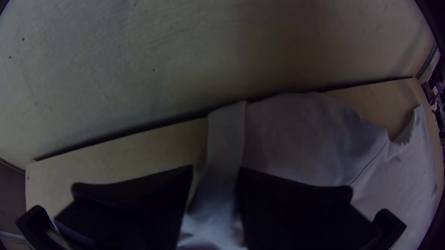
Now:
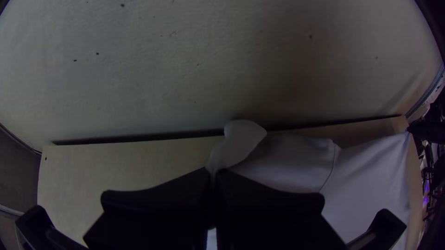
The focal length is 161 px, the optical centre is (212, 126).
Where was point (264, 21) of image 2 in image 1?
out of view
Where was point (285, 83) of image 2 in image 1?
[289, 15]
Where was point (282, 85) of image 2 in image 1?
[285, 19]
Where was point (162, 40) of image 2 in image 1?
out of view
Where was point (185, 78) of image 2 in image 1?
[122, 30]
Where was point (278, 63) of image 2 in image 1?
out of view
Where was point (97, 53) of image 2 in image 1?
[22, 39]
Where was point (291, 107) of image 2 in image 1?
[304, 60]
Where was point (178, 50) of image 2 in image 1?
out of view
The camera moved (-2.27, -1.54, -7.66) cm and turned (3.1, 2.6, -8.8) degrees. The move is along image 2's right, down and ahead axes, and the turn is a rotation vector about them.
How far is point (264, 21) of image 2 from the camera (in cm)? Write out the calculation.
Same point in image 1: out of view, so can't triangulate
Depth by eye ≈ 10.4 cm
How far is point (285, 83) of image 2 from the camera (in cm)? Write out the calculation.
Same point in image 1: (289, 15)
Lens distortion: too large to triangulate
Depth by eye ≈ 16.8 cm
